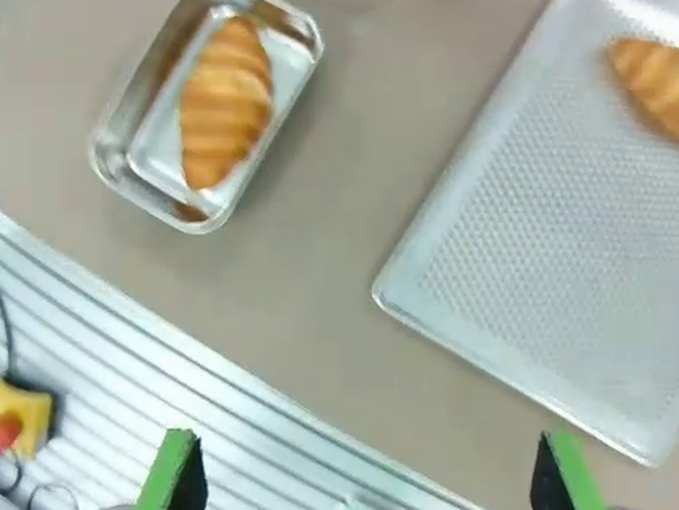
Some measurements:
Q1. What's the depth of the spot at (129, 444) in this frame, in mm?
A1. approx. 651 mm

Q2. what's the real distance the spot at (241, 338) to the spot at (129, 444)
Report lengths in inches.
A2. approx. 11.1 in

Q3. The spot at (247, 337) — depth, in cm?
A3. approx. 48.9 cm

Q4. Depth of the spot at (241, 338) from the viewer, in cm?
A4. approx. 48.9 cm

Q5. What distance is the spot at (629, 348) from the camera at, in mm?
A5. approx. 464 mm

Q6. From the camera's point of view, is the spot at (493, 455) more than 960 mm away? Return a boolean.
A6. false

